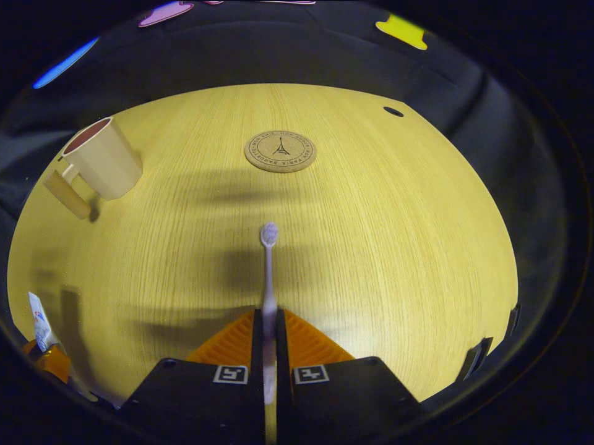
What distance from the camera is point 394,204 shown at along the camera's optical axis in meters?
0.222

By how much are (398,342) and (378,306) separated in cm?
5.2

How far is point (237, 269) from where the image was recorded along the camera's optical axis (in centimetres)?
16.3

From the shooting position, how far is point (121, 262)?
14.4 cm

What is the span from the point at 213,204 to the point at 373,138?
281 millimetres

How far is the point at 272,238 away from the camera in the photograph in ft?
0.581

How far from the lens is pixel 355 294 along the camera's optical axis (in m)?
0.164

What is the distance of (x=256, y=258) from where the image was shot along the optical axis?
17.1 centimetres

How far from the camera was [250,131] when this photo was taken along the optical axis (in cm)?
26.7

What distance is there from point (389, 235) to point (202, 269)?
19.2 cm

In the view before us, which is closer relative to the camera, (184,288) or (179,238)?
(184,288)

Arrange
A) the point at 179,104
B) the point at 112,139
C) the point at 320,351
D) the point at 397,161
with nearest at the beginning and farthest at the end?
the point at 320,351, the point at 112,139, the point at 397,161, the point at 179,104

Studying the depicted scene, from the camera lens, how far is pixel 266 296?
0.144 metres

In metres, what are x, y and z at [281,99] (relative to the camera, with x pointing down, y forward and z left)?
(-0.296, 0.344, 0.019)

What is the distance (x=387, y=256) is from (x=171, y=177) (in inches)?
10.67

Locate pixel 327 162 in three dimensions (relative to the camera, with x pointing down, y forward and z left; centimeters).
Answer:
(-8.8, 24.6, -4.2)

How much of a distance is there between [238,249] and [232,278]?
3.1 centimetres

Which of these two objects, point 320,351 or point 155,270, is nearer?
point 320,351

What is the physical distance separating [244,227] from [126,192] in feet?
0.586

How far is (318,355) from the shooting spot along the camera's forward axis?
0.083 meters

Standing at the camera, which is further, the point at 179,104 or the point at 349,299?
the point at 179,104

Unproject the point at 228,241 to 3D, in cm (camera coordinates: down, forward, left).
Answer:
(2.1, 17.5, 6.4)

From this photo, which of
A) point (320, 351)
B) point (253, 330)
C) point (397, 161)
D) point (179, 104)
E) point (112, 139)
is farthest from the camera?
point (179, 104)
